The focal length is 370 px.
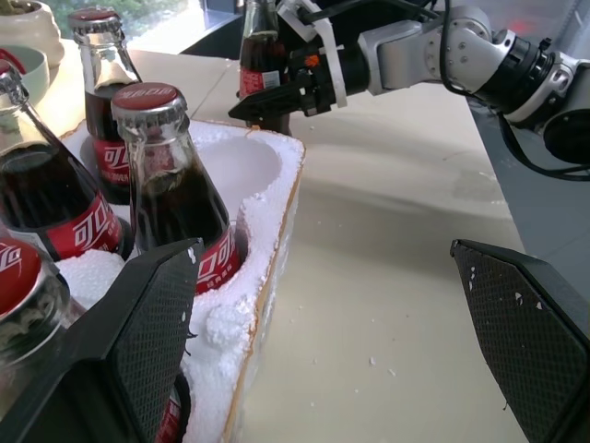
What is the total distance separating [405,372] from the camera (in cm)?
24.9

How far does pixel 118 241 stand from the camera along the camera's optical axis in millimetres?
218

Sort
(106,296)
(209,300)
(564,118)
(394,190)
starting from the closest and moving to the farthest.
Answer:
(106,296) < (209,300) < (564,118) < (394,190)

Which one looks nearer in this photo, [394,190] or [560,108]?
[560,108]

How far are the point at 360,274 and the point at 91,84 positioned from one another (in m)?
0.240

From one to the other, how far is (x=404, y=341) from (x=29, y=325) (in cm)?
24.5

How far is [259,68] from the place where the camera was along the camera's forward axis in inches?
13.46

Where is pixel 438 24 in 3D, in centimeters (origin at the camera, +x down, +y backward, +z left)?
(-16.5, -29.5, -11.9)

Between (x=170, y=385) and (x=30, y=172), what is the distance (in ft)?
0.498

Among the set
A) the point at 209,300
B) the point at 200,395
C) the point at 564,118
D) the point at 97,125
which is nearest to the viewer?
the point at 200,395

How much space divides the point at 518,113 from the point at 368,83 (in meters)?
0.134

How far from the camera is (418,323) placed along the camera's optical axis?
0.277 metres

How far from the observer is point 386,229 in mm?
347

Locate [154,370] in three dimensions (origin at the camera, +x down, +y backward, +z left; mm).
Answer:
(28, -70, 27)

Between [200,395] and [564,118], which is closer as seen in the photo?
[200,395]

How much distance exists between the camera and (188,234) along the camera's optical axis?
6.93 inches

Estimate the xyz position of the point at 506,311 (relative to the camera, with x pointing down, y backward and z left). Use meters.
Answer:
(0.019, -0.077, -0.046)

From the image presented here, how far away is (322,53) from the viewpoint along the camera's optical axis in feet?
1.038

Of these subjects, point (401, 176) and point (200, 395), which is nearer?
point (200, 395)

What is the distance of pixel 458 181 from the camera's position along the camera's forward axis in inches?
16.29

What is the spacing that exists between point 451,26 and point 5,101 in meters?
0.303

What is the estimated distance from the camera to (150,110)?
14.3 centimetres

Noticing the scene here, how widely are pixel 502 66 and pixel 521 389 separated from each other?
303mm
